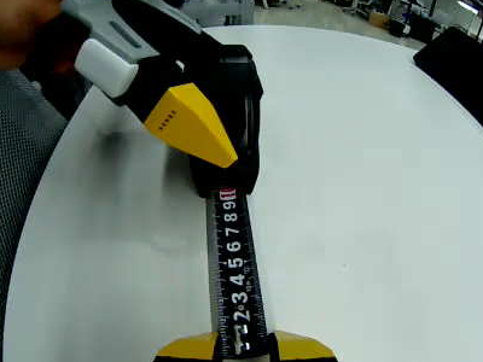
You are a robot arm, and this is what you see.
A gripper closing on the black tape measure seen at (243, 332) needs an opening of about 2 centimetres.
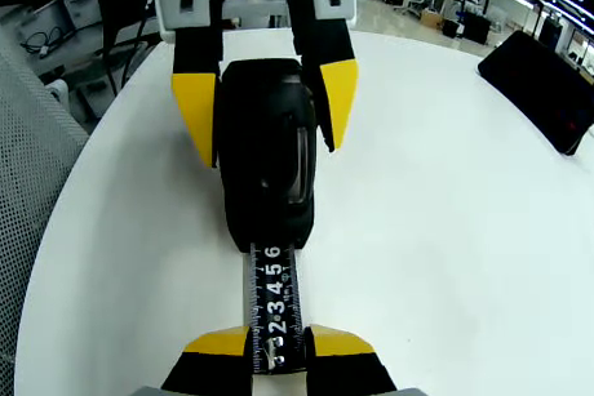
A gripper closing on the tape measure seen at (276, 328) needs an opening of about 2 centimetres.
